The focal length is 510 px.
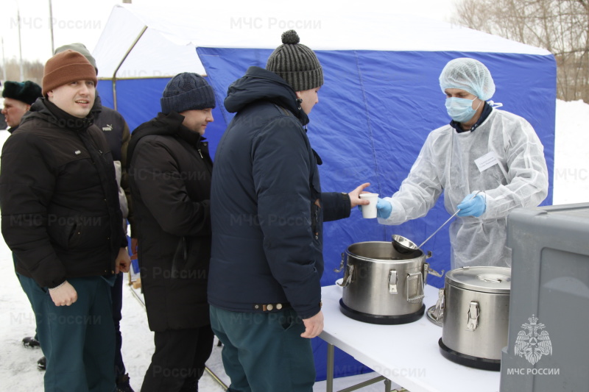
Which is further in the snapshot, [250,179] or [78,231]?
[78,231]

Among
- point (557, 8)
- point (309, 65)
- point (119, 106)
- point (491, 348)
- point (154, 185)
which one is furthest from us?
point (557, 8)

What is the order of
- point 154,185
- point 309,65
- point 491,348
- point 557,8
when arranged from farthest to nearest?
point 557,8 > point 154,185 > point 309,65 > point 491,348

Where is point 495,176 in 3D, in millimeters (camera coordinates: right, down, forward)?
(827, -82, 2086)

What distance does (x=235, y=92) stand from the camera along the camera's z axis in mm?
1661

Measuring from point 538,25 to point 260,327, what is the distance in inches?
591

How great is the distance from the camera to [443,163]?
7.51ft

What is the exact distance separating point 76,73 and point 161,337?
1153 mm

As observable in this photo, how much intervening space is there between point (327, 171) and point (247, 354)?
146cm

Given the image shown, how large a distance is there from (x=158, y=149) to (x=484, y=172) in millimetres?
1344

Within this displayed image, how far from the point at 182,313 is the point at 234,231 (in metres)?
0.69

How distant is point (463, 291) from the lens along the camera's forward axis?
1433 millimetres

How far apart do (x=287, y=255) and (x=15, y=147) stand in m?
1.18

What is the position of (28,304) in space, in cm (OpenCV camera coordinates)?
(-212, 87, 405)

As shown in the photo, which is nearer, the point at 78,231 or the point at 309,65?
the point at 309,65

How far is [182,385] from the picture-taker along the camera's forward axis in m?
2.19

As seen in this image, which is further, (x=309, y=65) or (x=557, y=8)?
(x=557, y=8)

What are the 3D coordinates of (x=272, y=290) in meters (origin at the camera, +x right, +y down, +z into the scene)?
(-0.07, 0.30, 1.60)

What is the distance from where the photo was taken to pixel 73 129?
83.9 inches

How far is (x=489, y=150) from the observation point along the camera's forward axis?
6.88ft

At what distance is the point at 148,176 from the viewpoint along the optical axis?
204 centimetres

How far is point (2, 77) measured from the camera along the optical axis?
40812 mm

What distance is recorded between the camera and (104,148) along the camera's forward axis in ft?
7.66
